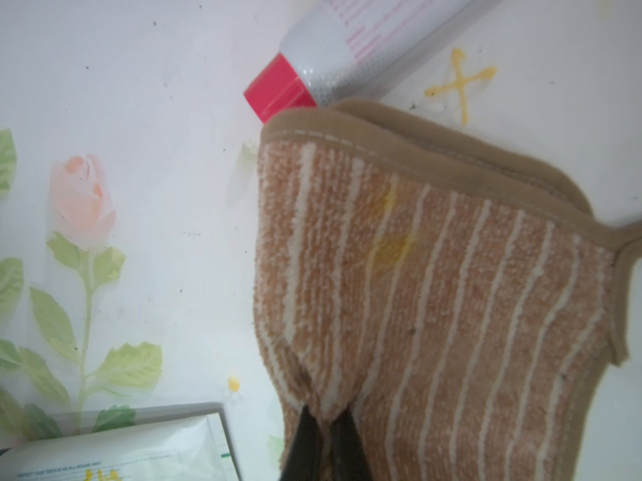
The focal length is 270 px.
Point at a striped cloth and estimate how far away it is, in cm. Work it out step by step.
Location: (446, 292)
Edge pixels: (254, 288), (627, 298)
Span in the image = √((627 − 254)² + (298 − 288)²) = 373 px
Real span ≈ 15.0 cm
Distance from the camera = focal length × real span ÷ span in the image = 270 × 15.0 ÷ 373 = 10.9 cm
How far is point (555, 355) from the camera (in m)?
0.114
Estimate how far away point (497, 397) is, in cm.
11.3
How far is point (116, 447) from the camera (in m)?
0.177
